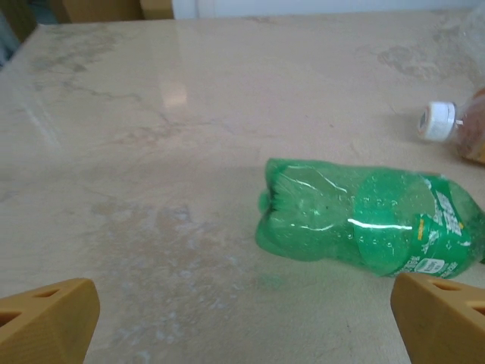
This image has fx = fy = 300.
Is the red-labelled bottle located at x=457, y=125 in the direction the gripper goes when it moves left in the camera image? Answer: no
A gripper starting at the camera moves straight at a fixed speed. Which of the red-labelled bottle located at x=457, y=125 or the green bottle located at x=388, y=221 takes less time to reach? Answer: the green bottle
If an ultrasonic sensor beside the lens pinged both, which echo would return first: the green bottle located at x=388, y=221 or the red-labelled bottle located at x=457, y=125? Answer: the green bottle
